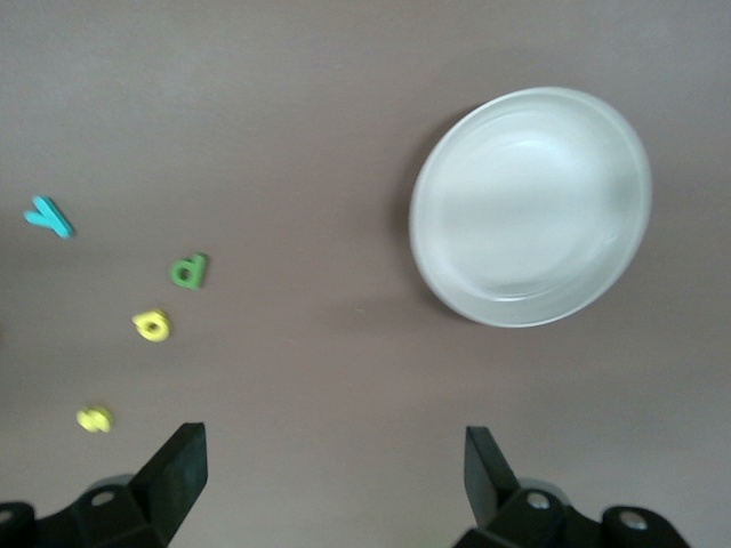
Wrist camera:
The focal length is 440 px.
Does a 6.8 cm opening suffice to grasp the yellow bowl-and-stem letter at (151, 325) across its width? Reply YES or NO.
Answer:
YES
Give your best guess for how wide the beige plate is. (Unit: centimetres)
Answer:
about 20.0 cm
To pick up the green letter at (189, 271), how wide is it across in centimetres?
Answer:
about 2.8 cm
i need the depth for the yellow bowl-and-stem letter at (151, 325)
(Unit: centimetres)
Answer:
about 39.6 cm
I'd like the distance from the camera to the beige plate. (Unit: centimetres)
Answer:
about 37.8 cm
